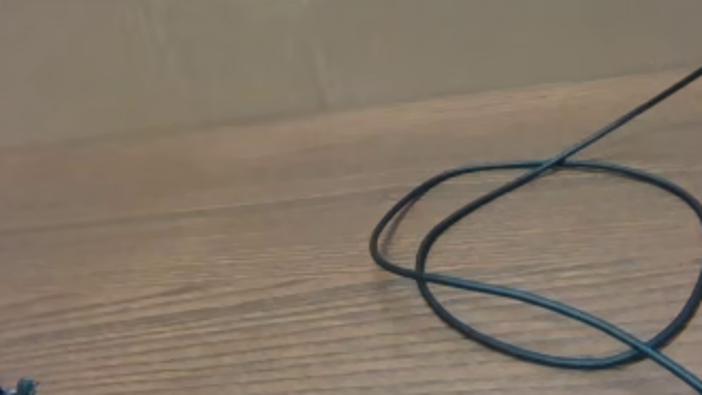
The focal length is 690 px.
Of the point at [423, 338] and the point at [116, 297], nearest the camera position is the point at [423, 338].
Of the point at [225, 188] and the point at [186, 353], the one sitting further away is the point at [225, 188].
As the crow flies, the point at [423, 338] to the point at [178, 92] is 41.2 cm.
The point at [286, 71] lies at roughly 64.3 cm from the camera.
